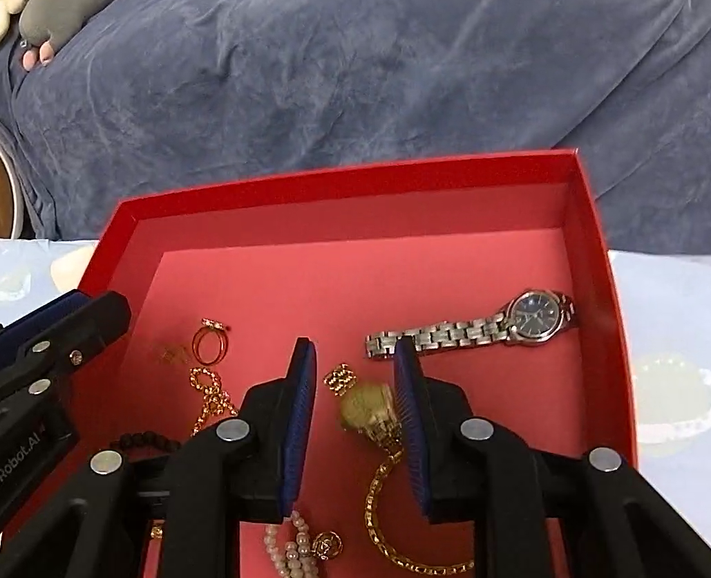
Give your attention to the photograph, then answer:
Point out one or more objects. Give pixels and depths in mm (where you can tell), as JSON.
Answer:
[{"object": "gold chain", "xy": [372, 516]}, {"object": "blue dial", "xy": [535, 314], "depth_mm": 163}, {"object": "gold watch", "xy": [370, 405], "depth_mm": 159}, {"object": "red tray", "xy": [594, 239], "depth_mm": 135}]

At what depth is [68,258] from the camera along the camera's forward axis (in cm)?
27.9

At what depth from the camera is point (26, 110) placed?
0.73 m

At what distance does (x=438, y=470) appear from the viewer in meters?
0.08

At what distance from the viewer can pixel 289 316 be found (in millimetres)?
206

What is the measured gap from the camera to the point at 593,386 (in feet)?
0.45

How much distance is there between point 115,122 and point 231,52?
323 millimetres

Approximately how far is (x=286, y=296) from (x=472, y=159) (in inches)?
4.36

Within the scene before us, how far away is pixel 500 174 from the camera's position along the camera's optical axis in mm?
166

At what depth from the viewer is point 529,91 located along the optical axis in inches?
18.82

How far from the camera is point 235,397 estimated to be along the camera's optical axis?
0.19 m

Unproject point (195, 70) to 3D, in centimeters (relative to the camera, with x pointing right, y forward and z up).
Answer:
(-26.2, 58.9, 34.7)

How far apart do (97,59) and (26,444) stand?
83.2 cm

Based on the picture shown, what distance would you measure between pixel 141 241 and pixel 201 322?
2.63 inches

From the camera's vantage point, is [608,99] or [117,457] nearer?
[117,457]

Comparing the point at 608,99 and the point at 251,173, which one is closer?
the point at 608,99

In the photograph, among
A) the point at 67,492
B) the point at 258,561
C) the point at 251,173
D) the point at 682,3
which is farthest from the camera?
the point at 251,173

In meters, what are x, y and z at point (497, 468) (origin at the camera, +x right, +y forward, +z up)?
(0.026, 0.070, -0.033)
